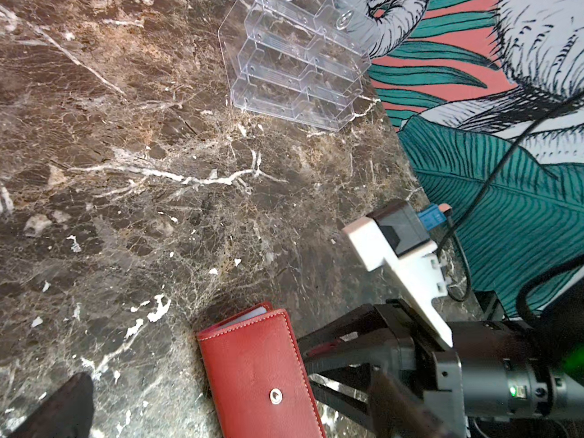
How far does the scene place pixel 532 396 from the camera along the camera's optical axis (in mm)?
221

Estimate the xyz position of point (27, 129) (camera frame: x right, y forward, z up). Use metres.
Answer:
(-0.189, 0.182, 0.061)

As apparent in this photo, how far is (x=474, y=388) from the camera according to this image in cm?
22.0

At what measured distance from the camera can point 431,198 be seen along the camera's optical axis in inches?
28.21

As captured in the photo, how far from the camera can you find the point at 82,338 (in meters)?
0.173

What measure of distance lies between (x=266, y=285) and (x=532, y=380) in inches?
7.35

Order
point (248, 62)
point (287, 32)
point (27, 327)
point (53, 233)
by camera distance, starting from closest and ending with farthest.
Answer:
point (27, 327)
point (53, 233)
point (248, 62)
point (287, 32)

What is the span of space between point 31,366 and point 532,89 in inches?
29.18

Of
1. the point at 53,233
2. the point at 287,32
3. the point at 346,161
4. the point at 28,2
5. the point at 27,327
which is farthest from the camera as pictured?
the point at 346,161

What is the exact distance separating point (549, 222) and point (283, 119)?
50.4cm

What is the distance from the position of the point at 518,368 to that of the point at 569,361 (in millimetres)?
27

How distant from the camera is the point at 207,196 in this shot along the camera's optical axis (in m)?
0.277

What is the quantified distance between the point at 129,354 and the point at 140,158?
0.146 metres

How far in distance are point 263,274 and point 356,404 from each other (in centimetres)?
12.2

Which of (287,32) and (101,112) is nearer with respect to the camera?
(101,112)

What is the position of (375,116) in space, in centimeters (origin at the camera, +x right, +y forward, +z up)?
(14.2, 59.4, 17.5)

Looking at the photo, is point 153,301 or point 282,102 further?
point 282,102

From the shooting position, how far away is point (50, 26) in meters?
0.214

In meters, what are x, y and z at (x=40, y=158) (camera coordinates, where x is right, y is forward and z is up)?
(-0.179, 0.183, 0.041)

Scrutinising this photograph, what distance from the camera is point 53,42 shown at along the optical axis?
0.212 m

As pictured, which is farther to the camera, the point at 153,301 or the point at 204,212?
the point at 204,212

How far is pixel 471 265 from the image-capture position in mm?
705

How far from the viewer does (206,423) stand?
21.5 cm
